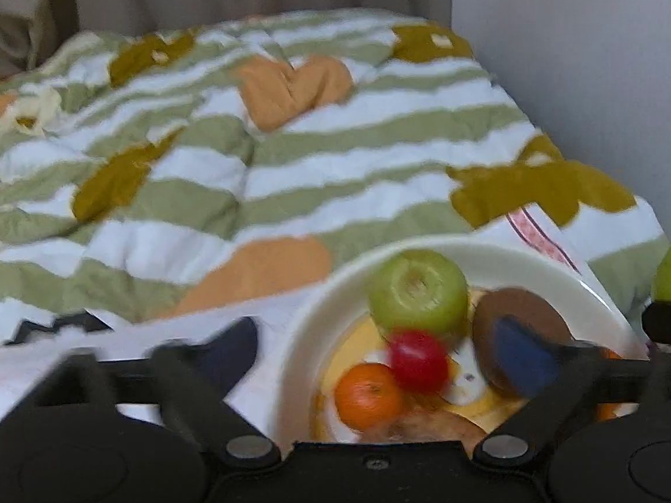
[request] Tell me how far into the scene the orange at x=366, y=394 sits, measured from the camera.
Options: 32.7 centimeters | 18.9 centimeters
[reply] 18.9 centimeters
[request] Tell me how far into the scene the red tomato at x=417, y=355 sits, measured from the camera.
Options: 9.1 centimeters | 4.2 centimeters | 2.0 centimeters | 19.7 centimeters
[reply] 19.7 centimeters
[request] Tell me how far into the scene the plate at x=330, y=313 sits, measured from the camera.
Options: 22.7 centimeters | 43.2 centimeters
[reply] 22.7 centimeters
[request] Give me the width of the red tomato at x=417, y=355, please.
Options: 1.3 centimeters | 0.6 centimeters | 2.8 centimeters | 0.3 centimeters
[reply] 2.8 centimeters
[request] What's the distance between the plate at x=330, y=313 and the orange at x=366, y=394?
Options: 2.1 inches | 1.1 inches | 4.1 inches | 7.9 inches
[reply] 2.1 inches
